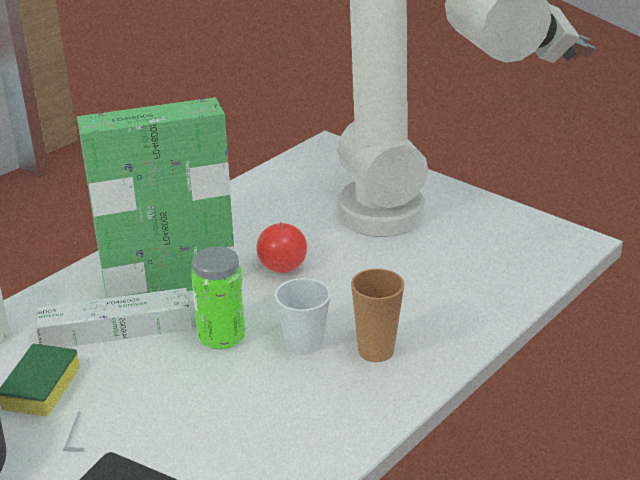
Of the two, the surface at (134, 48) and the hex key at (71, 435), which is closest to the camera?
hex key at (71, 435)
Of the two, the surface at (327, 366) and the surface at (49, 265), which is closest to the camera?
surface at (327, 366)
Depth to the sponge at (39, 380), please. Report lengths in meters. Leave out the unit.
1.18
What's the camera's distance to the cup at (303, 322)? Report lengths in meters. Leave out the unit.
1.23
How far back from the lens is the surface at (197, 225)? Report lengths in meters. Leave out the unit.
1.34
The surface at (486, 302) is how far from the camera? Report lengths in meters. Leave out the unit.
1.36
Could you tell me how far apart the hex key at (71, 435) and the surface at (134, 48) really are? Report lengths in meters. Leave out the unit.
3.75
